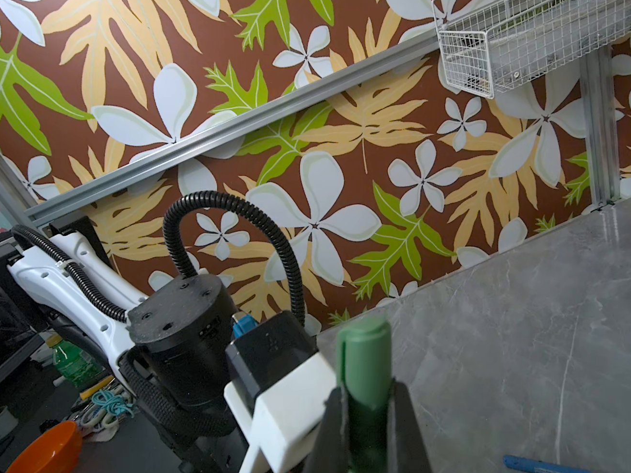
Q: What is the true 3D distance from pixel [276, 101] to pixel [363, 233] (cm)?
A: Close to 28.8 centimeters.
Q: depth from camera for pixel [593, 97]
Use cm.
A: Maybe 54.7 centimeters.
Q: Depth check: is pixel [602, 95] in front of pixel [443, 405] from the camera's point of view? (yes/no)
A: No.
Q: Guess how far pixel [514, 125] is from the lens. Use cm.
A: Estimated at 58.6 centimeters.
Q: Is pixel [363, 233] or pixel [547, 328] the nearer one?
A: That would be pixel [547, 328].
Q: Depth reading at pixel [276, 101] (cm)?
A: I'd estimate 53.6 centimeters.
